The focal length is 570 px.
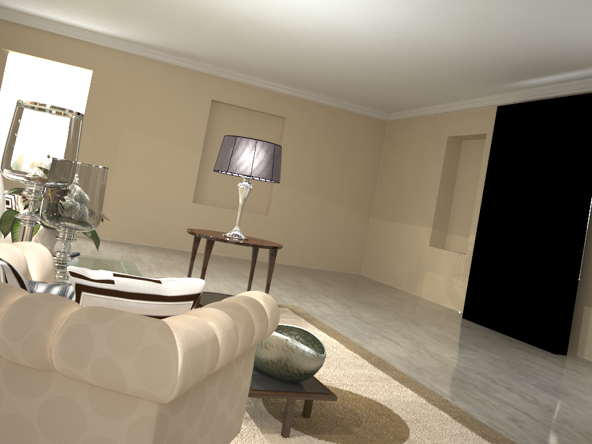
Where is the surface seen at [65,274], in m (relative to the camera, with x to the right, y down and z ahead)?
(-0.93, 0.21, 2.33)

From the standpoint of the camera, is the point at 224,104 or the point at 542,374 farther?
the point at 224,104

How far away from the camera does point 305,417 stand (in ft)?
7.27

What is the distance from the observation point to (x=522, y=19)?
3.88 meters

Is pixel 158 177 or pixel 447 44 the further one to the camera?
pixel 158 177

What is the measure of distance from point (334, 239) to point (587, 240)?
3.76 metres

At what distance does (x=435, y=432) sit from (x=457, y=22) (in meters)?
3.04

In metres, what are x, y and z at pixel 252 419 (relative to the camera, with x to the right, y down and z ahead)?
(-0.16, 0.71, 2.10)

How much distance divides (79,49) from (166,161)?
1.63 metres

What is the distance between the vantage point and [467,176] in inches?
263

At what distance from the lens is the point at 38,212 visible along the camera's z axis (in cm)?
274

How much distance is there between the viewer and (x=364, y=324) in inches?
173

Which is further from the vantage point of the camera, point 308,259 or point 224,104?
point 308,259

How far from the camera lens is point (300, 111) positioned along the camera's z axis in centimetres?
763

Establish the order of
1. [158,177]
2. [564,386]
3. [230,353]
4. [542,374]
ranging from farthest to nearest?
[158,177], [542,374], [564,386], [230,353]

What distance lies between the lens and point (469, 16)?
4000 millimetres

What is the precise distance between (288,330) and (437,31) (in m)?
3.12

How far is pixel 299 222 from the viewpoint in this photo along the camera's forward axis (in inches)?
306

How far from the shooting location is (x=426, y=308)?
5902 millimetres

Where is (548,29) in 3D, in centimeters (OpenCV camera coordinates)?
(181, -138, 397)

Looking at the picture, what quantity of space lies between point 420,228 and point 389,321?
8.19 ft

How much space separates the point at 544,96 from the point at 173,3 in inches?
140

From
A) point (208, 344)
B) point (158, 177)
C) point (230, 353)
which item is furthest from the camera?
point (158, 177)
